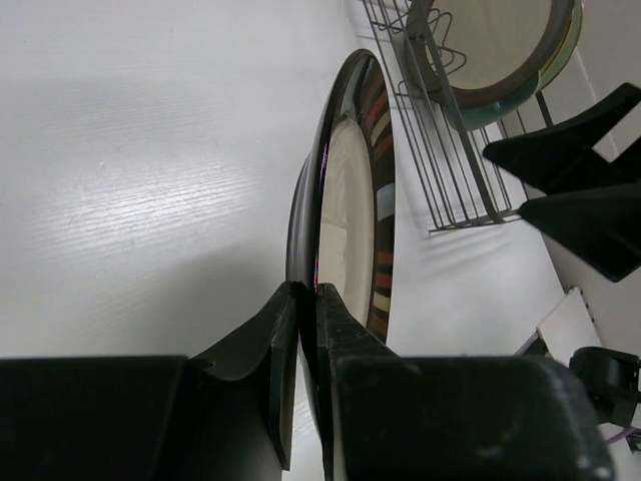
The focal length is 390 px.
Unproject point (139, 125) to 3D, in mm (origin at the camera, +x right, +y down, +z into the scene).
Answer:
(-159, -105, 337)

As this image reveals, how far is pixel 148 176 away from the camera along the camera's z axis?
0.33 metres

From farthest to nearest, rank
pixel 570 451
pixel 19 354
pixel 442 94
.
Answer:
pixel 442 94
pixel 19 354
pixel 570 451

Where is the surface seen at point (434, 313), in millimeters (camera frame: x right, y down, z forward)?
(143, 86, 504)

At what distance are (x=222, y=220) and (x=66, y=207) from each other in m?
0.12

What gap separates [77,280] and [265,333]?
25.3 centimetres

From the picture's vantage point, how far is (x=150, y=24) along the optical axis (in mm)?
366

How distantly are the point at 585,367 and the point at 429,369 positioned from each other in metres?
0.57

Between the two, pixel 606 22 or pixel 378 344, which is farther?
pixel 606 22

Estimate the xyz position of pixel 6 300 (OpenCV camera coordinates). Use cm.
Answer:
(-21.1, 3.6, 25.8)

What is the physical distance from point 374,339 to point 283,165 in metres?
0.35

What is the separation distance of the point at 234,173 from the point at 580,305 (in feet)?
2.31

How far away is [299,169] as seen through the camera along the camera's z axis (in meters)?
0.43

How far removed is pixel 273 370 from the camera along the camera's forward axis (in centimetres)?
7.3

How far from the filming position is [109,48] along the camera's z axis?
33.8 centimetres

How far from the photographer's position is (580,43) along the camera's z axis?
25.46 inches

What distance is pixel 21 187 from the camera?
277 mm

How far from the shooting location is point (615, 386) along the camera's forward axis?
45.2 centimetres

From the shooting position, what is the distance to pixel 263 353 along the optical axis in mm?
80

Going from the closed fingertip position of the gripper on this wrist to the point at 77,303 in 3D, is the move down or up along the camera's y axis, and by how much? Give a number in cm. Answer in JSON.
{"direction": "down", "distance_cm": 2.5}

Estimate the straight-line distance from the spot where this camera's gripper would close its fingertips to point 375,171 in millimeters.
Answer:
153

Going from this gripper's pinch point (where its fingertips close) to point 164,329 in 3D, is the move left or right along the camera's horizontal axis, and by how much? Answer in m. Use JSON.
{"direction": "left", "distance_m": 0.121}

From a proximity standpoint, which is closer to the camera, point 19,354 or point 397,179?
point 19,354

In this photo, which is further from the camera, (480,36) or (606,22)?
(606,22)

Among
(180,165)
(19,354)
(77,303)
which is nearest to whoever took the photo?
(19,354)

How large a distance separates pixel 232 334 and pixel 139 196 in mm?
271

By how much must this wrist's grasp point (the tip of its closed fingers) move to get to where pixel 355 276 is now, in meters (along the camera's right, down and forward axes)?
(0.027, 0.004, 0.115)
